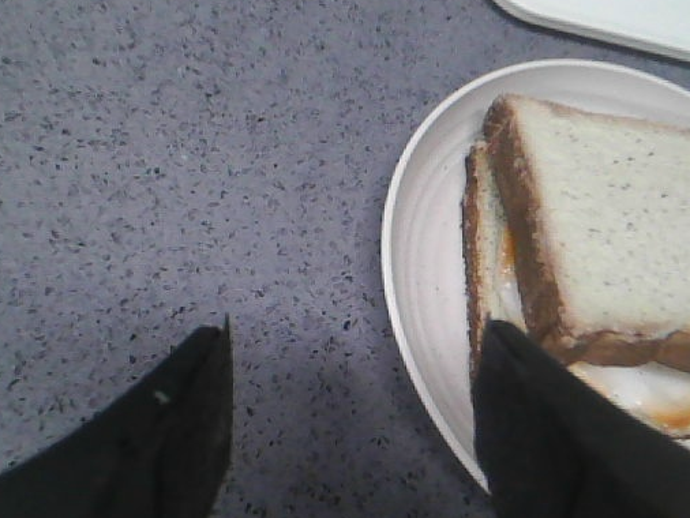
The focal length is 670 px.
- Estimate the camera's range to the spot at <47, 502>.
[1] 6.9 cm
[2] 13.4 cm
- 1
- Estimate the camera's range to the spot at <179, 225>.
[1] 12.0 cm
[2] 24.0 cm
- 2
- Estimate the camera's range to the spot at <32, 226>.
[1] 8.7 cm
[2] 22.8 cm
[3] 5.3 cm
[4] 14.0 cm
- 2
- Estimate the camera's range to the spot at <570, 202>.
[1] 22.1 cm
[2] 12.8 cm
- 1
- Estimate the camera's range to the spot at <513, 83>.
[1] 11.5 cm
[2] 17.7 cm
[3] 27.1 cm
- 3
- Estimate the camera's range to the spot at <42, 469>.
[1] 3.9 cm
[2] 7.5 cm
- 2
